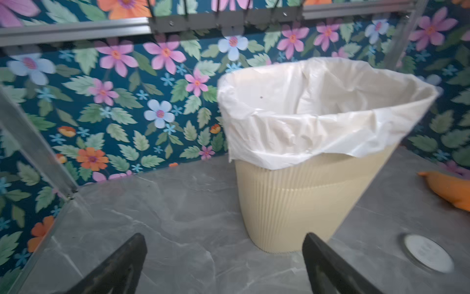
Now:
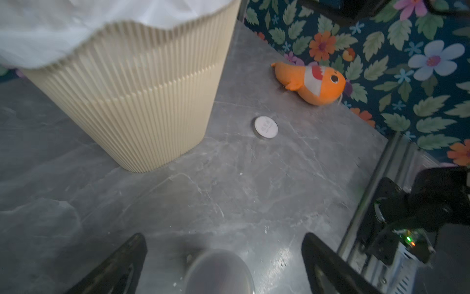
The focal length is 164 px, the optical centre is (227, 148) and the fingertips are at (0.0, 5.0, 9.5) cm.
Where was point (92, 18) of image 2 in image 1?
[315, 150]
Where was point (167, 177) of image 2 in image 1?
[290, 267]
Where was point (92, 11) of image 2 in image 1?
[317, 147]
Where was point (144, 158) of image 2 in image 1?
[275, 239]
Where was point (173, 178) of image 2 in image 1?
[296, 272]
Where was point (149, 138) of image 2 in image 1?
[292, 223]
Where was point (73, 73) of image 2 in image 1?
[282, 173]
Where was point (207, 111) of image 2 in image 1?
[345, 212]
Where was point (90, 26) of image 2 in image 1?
[313, 153]
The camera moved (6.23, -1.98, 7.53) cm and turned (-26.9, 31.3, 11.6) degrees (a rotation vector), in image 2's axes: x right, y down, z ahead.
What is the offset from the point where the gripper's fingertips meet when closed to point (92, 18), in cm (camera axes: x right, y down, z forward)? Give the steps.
Match in image 1: (315, 150)
Lens distortion: small
Corrected for the turn = (315, 150) rotated by (26.9, -31.3, -11.6) degrees = (212, 61)
Disparity in x = 212 - 92 = 120 px
Pixels from centre = 212 - 227 = -15 px
Depth = (focal length * move right - pixels from centre * move ahead) / disparity = (164 * 6.23 - (-15) * 7.53) / 120 = (1021.72 - (-112.95)) / 120 = 1134.67 / 120 = 9.5 cm
Right of the camera ≈ -7.9 cm
Down from the camera ≈ -7.1 cm
From the fingertips = (right, down, depth) - fingertips = (-7.9, -7.1, 9.5) - (0.0, 5.0, 9.5) = (-7.9, -12.1, 0.0) cm
Would closing now pinch that exact spot? no
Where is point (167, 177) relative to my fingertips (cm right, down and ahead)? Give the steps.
Match in image 1: (290, 267)
Lens distortion: small
Corrected for the turn = (290, 267) rotated by (26.9, -31.3, -11.6) degrees = (204, 166)
Disparity in x = 204 - 167 = 37 px
Pixels from centre = 204 - 227 = -23 px
Depth = (focal length * move right - pixels from centre * move ahead) / disparity = (164 * 6.23 - (-23) * 7.53) / 37 = (1021.72 - (-173.19)) / 37 = 1194.91 / 37 = 32.3 cm
Right of the camera ≈ -11.7 cm
Down from the camera ≈ 5.3 cm
From the fingertips = (right, down, depth) - fingertips = (-11.7, 5.3, 32.3) - (0.0, 5.0, 9.5) = (-11.7, 0.3, 22.8) cm
Would closing now pinch that exact spot? no
